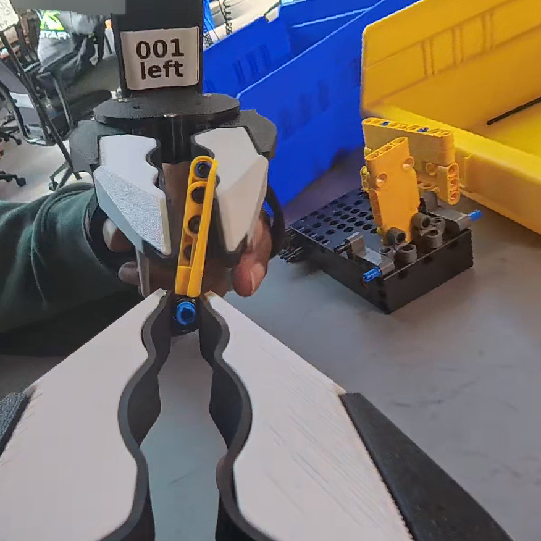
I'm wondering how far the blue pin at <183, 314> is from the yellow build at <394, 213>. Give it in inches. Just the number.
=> 7.0
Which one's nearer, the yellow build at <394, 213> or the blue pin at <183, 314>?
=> blue pin
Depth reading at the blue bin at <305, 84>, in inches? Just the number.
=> 16.4
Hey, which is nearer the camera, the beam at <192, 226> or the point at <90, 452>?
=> point at <90, 452>
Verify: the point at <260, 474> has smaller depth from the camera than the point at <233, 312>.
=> Yes
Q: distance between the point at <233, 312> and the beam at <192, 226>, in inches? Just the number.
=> 1.5
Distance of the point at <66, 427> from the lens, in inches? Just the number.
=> 3.1
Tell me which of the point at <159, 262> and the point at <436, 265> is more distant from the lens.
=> point at <436, 265>
